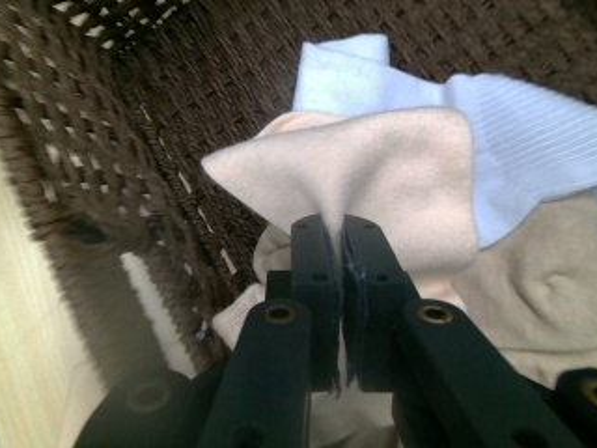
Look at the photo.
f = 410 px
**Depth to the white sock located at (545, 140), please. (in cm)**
It's about 17.6 cm away.

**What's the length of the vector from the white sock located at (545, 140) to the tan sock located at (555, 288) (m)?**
approx 0.064 m

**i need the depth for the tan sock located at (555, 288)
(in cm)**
It's about 15.9 cm away.

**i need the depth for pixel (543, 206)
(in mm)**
I'd estimate 172 mm.

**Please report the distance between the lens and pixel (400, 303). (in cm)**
I'd estimate 7.8 cm.

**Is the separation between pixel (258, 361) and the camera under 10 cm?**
Yes.

